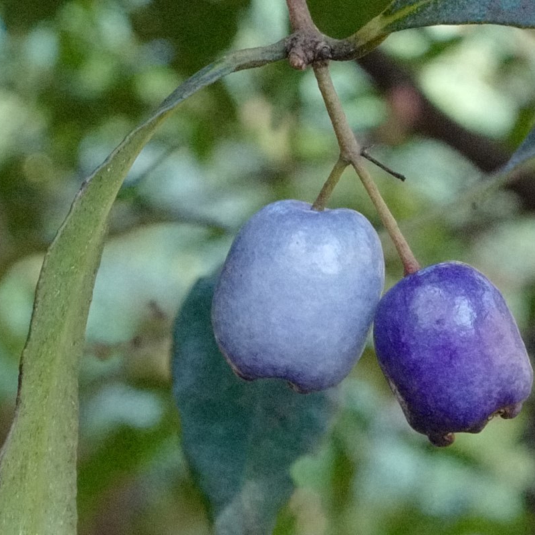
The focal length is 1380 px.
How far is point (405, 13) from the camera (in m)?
0.092
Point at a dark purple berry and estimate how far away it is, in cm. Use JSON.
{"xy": [451, 350], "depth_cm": 8.8}
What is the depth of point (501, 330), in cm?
8.9
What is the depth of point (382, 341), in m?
0.090
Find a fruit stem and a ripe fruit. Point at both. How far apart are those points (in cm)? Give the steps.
Fruit stem: at (358, 164), depth ~ 9.1 cm
Ripe fruit: at (298, 293), depth ~ 8.8 cm
Offset in the image plane ~ 0.9 cm
Depth offset = 9.1 - 8.8 = 0.3 cm
Distance = sqrt(offset in the image plane**2 + depth offset**2) = sqrt(0.9**2 + 0.3**2) = 0.9 cm
